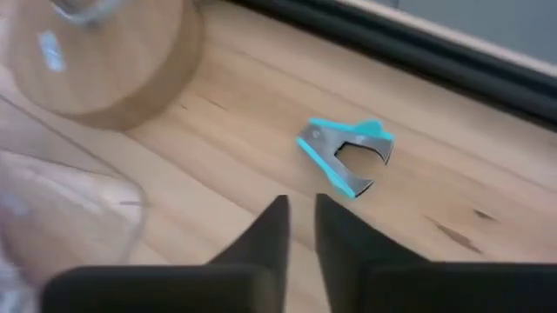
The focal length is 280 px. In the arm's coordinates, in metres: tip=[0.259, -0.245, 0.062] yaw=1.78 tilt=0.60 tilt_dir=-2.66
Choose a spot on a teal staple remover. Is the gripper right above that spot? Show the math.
Teal staple remover: pixel (325, 135)
Where the gripper would land: (314, 212)
Offset right in the image ~ 0.009 m
Offset up in the image ~ 0.049 m
Image right, in the arm's axes = (cos(yaw), sin(yaw)) = (cos(1.78), sin(1.78)) = (-0.208, 0.978)
Image up, in the arm's axes = (-sin(yaw), cos(yaw)) = (-0.978, -0.208)
Move = offset right * image right + offset up * image up = 0.009 * (-0.208, 0.978) + 0.049 * (-0.978, -0.208) = (-0.050, -0.001) m
Goal = tip + move = (0.259, -0.245) + (-0.050, -0.001) = (0.209, -0.246) m
Distance to move = sqrt((-0.050)**2 + (-0.001)**2) = 0.050 m
Lined up (within 0.02 m)? 0.050 >= 0.02, so no
